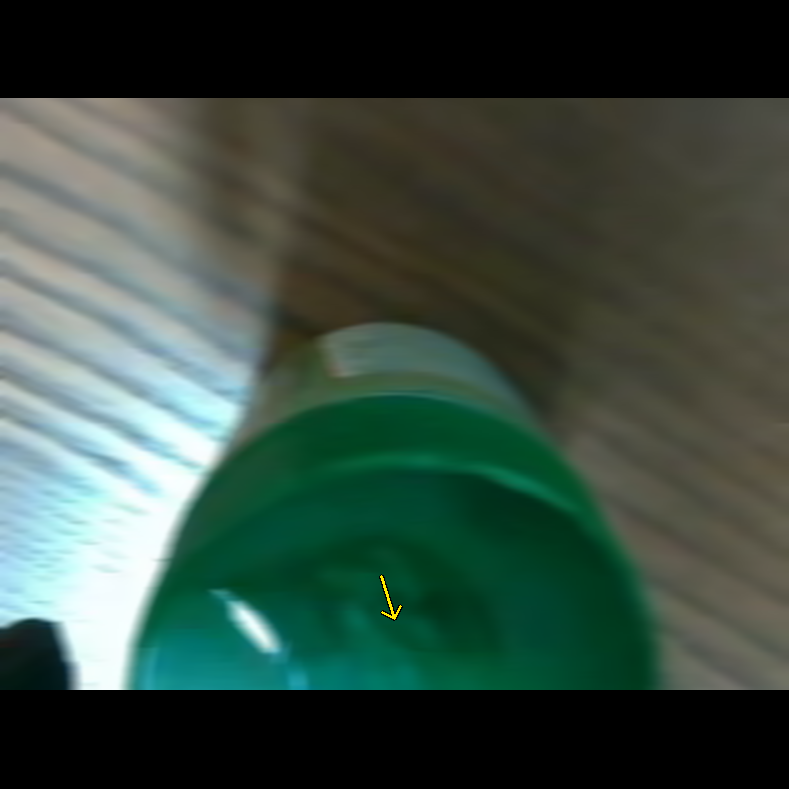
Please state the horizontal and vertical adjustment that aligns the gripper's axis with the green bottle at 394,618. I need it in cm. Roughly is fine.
left 0 centimeters, up 1 centimeter
